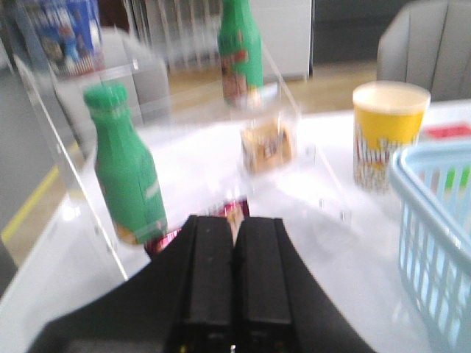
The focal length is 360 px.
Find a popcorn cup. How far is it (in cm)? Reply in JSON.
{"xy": [393, 112], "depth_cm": 55.9}
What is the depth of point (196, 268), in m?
0.086
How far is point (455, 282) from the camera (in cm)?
35.0
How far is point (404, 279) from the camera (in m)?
0.487
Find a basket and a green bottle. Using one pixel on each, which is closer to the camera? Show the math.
Basket: at (429, 173), depth ~ 45.3 cm
Green bottle: at (125, 168), depth ~ 39.3 cm
Depths: 39.3 < 45.3
Answer: green bottle
